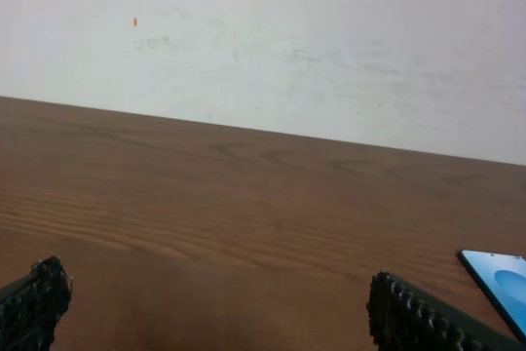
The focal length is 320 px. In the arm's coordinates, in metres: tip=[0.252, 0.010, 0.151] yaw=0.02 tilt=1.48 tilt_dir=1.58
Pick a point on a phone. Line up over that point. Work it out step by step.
Phone: pixel (499, 271)
Where the gripper would land: below the image
Offset right in the image: about 0.322 m
Offset up in the image: about 0.174 m
Image right, in the arm's axes = (cos(yaw), sin(yaw)) = (cos(0.02), sin(0.02)) = (1.000, 0.020)
Image up, in the arm's axes = (-sin(yaw), cos(yaw)) = (-0.020, 1.000)
Move = offset right * image right + offset up * image up = 0.322 * (1.000, 0.020) + 0.174 * (-0.020, 1.000) = (0.319, 0.180) m
New position = tip + move = (0.252, 0.010) + (0.319, 0.180) = (0.571, 0.190) m
Length of the move = sqrt(0.319^2 + 0.180^2) = 0.366 m
Lined up before moving (within 0.02 m)? 0.366 >= 0.02, so no
